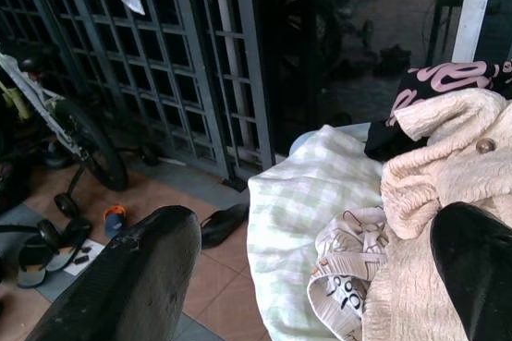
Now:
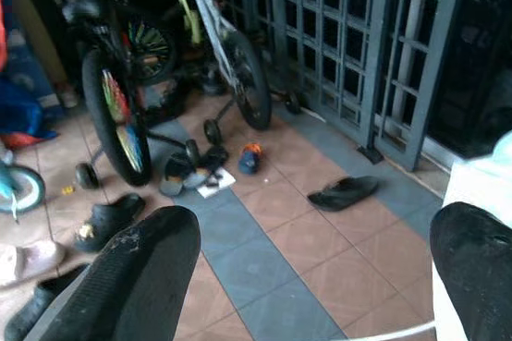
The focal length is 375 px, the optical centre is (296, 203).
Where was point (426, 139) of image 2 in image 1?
[277, 156]
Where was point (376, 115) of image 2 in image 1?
[228, 148]
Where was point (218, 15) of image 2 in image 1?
[39, 87]
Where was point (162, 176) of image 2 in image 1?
[17, 268]
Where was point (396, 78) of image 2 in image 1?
[235, 111]
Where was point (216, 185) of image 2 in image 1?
[86, 259]
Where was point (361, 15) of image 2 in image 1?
[185, 62]
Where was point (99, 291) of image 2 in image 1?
on the gripper
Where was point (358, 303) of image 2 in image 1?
[256, 324]
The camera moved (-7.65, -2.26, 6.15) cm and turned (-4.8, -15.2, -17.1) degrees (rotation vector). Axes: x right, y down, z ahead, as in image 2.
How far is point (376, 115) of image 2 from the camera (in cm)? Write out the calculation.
Match in image 1: (228, 148)
Lens distortion: small
Without the rotation = (228, 148) rotated by (4.8, 15.2, 17.1) degrees = (351, 113)
Parallax in x = 351 - 376 = -25 px
Pixels from centre = 351 - 296 = 55 px
Depth = (focal length × move right - pixels from centre × move ahead) / parallax = (375 × (-7.65) - 55 × 6.15) / (-25) = (-2868.75 - 338.25) / (-25) = -3207 / (-25) = 128.3 cm
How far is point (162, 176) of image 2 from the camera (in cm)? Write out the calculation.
Match in image 1: (17, 268)
Lens distortion: small
Without the rotation = (17, 268) rotated by (4.8, 15.2, 17.1) degrees = (147, 170)
Parallax in x = 147 - 162 = -15 px
Pixels from centre = 147 - 296 = -149 px
Depth = (focal length × move right - pixels from centre × move ahead) / parallax = (375 × (-7.65) - (-149) × 6.15) / (-15) = (-2868.75 - (-916.35)) / (-15) = -1952.4 / (-15) = 130.2 cm
